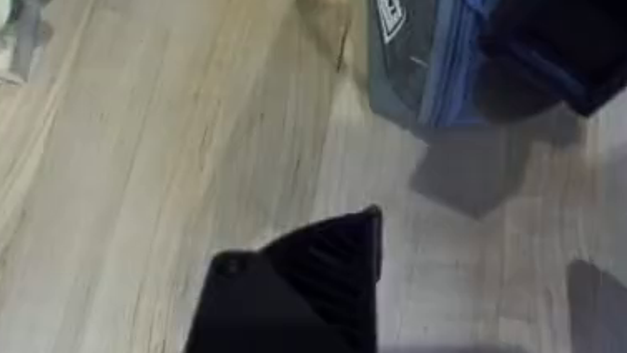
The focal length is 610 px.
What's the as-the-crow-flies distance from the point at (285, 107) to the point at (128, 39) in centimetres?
9.3
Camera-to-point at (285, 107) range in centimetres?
31.4
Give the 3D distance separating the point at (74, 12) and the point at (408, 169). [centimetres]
19.9
